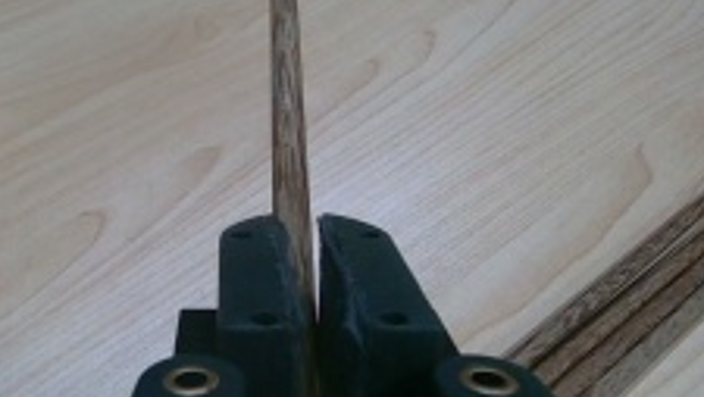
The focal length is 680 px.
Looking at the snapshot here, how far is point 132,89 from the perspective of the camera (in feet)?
0.85

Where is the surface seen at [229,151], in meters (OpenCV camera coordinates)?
(-0.045, -0.017, 0.249)

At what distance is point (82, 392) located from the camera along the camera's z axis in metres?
0.18

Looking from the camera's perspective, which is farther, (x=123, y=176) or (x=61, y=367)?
(x=123, y=176)

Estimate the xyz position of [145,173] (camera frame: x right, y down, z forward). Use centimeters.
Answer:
(-7.4, -0.9, 23.5)

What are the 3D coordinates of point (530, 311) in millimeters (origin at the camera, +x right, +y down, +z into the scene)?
(56, 37, 230)

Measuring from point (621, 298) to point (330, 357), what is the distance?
0.551 feet

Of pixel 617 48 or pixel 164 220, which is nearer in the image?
pixel 164 220

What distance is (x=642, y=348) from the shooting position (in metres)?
0.22

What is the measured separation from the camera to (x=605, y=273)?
244mm

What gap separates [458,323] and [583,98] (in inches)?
4.95

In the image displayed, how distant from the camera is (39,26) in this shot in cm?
27.2

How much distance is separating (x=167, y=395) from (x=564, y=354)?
0.560 ft

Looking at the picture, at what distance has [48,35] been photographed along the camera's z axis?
0.27 meters

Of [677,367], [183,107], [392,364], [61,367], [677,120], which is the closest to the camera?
[392,364]

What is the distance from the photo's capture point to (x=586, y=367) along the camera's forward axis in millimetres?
214

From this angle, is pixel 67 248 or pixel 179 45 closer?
pixel 67 248

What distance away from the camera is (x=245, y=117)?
260 mm

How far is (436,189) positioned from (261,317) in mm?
179

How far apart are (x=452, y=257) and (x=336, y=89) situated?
86 mm

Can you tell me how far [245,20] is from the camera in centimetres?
29.6

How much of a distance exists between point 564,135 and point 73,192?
18.8 cm

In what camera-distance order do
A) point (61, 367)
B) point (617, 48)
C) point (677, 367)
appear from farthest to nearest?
point (617, 48) → point (677, 367) → point (61, 367)
